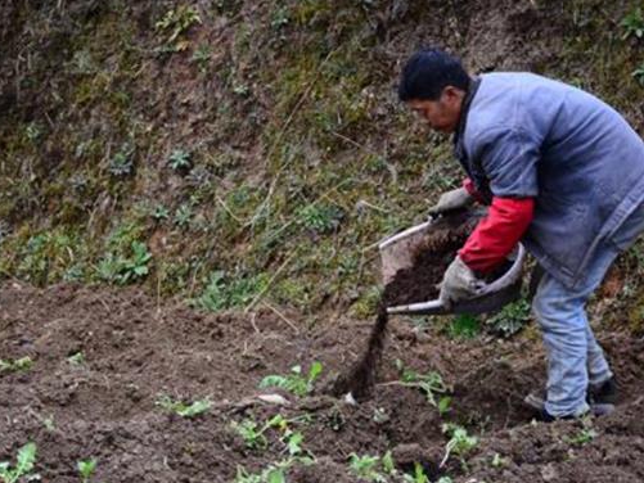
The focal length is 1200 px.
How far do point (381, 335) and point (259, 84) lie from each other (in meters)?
2.94

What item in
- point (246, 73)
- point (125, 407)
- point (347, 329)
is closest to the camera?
point (125, 407)

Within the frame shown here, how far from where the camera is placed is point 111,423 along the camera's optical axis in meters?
4.93

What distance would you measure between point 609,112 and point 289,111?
328 cm

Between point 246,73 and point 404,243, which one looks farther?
point 246,73

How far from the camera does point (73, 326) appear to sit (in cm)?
691

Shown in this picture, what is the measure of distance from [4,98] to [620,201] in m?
5.66

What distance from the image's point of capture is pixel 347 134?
306 inches

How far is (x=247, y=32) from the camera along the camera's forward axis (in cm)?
846

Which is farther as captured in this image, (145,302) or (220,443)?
(145,302)

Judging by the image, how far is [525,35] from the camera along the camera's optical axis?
294 inches

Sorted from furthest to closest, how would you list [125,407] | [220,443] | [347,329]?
[347,329]
[125,407]
[220,443]

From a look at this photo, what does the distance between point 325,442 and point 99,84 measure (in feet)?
15.3

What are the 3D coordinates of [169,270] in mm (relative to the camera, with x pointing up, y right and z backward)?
(-187, -987, -7754)

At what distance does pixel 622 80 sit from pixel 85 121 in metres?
3.95

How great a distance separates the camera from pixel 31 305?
7.53 metres

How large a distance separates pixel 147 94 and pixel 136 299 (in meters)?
1.81

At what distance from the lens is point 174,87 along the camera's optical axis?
8.58 meters

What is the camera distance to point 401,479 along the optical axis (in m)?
4.50

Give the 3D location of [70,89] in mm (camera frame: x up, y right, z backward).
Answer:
(1144, -1893, -9036)

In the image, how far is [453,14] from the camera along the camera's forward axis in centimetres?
780

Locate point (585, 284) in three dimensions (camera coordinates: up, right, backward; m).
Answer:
(-0.19, 1.14, -5.20)

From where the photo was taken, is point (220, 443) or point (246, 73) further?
point (246, 73)
